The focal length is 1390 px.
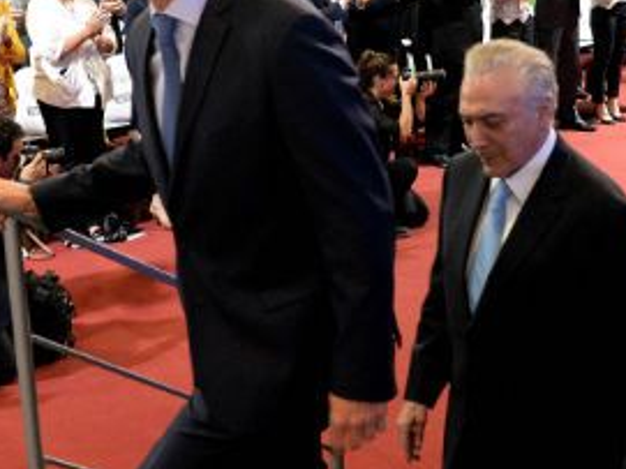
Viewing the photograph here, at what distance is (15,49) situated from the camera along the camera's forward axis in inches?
288

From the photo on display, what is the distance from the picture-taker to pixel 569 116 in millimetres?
10181

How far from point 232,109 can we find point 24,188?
0.68m

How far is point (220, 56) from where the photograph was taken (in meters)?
2.31

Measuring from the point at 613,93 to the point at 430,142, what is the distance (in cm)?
170

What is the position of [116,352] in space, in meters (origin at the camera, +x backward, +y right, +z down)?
(-6.14, -0.87, 0.52)

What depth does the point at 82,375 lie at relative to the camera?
5815mm

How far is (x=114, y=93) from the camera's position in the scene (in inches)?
323

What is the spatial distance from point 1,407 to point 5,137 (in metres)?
1.08

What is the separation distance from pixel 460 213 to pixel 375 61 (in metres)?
4.36

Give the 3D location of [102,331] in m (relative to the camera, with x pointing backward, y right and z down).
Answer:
(-6.44, -0.97, 0.45)

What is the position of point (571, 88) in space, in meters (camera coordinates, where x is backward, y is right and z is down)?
(-10.11, 1.89, -1.06)

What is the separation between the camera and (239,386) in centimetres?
239

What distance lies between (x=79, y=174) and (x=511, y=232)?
0.89m

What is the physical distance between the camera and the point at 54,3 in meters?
7.48

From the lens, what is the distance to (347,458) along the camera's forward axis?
15.9ft

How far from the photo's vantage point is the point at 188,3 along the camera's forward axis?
235cm
